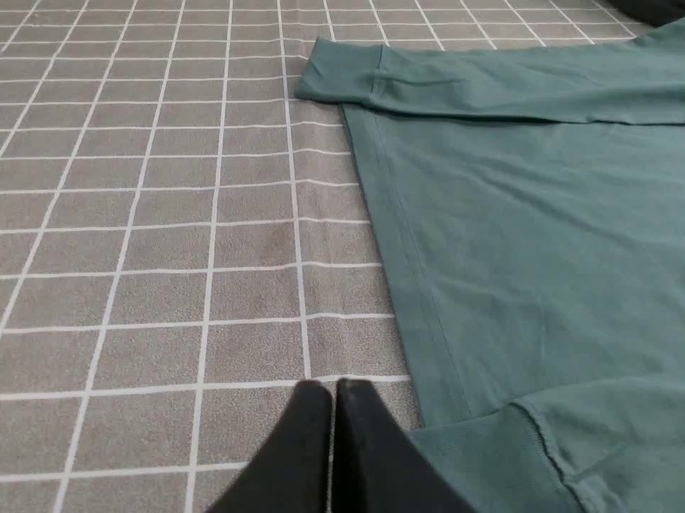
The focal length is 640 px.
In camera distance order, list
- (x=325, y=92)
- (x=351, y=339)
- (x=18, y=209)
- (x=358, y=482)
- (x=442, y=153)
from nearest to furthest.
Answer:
(x=358, y=482), (x=351, y=339), (x=18, y=209), (x=442, y=153), (x=325, y=92)

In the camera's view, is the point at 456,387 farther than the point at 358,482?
Yes

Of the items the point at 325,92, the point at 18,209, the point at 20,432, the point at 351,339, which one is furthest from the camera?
the point at 325,92

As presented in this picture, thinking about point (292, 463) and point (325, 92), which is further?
point (325, 92)

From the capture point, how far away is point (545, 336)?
315mm

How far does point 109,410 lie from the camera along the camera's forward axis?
0.270 meters

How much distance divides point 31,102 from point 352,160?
0.813ft

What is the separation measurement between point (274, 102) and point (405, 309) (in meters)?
0.239

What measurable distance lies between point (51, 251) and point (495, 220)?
253mm

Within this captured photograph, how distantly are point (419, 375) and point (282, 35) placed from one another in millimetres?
408

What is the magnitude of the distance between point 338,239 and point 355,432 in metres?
0.275

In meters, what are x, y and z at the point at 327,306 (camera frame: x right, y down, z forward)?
(-0.008, 0.025, 0.324)

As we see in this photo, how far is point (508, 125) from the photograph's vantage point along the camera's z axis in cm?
46.6

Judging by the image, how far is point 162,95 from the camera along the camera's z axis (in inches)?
19.51

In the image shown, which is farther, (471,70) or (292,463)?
(471,70)

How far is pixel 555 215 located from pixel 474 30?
292 mm

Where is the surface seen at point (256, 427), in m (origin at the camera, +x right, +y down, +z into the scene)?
(-0.036, 0.071, 0.267)

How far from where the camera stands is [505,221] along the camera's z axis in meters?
0.383

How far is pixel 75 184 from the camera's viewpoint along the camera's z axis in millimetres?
397

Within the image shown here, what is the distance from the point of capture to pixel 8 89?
1.611 ft

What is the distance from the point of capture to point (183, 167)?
1.372ft

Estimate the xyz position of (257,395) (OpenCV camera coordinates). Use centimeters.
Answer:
(-3.7, 6.1, 27.9)

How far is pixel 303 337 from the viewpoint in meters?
0.307
